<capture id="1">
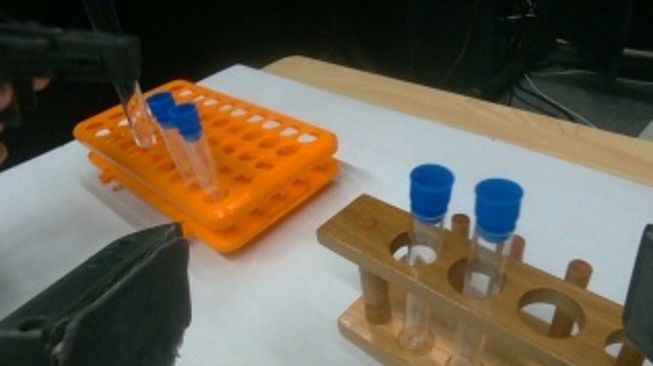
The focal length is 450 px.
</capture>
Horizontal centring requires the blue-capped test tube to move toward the left.
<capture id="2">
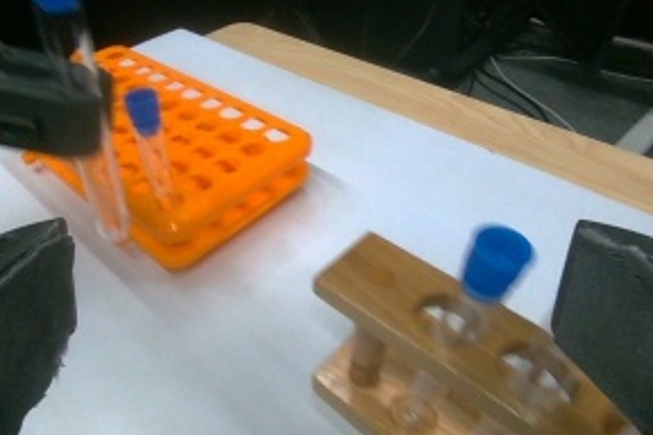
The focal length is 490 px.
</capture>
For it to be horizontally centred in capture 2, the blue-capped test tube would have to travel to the right.
